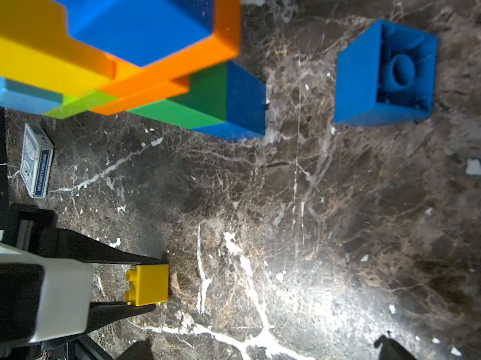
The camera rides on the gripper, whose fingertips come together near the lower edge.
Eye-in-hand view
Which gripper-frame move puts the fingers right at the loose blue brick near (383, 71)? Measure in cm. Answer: Right 5.2 cm, up 9.2 cm, forward 5.9 cm
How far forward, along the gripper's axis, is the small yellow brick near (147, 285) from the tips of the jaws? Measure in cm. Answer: 10.2 cm
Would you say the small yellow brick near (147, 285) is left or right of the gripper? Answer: Left
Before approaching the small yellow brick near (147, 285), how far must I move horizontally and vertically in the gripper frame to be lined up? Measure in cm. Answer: Left 10.1 cm, down 6.1 cm
